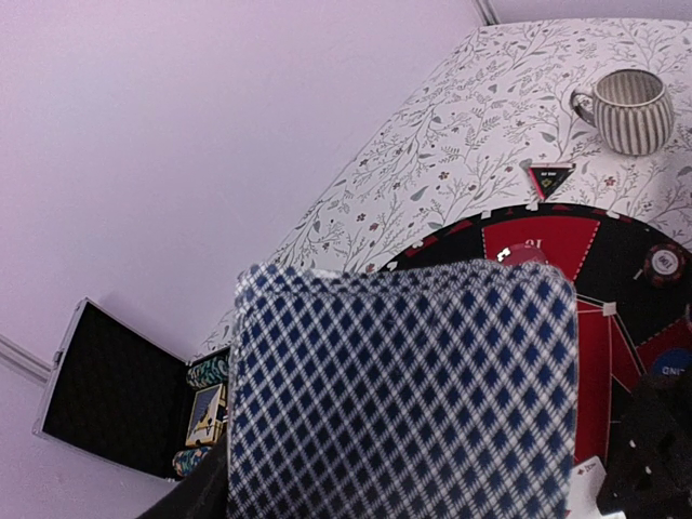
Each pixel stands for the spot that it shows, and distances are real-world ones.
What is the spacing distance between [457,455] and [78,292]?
2.037 ft

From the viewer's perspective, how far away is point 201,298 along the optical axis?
61.2 centimetres

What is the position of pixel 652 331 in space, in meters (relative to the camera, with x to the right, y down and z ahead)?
(0.260, 0.064, 0.229)

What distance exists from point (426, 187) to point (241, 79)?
0.342 m

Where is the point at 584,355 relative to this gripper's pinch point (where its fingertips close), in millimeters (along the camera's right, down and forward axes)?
(206, 34, 168)

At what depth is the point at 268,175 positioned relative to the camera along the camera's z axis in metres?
0.617

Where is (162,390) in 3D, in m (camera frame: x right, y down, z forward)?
(-0.275, 0.207, 0.492)

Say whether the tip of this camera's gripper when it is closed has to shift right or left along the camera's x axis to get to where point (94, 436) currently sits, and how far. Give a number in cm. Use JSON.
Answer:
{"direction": "left", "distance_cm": 31.5}

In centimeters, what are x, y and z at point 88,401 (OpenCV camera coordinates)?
(-32.8, 18.9, 37.2)

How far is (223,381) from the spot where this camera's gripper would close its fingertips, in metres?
0.454

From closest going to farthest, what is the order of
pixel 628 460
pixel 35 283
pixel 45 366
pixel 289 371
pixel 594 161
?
pixel 289 371 < pixel 628 460 < pixel 594 161 < pixel 35 283 < pixel 45 366

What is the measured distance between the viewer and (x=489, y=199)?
430 millimetres

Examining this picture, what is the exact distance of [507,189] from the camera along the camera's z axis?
422 millimetres

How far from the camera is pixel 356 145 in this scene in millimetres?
692

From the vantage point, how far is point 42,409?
312 mm

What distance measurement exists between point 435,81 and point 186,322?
68.0cm

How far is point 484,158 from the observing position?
47.7 cm

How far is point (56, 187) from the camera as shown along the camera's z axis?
428mm

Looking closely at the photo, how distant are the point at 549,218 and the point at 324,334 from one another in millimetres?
376

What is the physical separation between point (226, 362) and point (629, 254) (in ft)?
1.718

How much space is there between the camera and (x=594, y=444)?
21.4cm

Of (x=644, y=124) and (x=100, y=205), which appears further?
(x=100, y=205)

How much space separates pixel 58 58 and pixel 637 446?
0.740 metres

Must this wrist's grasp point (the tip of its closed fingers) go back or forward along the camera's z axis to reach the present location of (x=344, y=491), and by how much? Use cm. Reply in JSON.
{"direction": "back", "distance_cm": 3.9}

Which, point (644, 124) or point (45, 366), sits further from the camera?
point (45, 366)

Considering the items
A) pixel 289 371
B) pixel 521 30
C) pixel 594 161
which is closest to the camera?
pixel 289 371

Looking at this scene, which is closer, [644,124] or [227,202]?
[644,124]
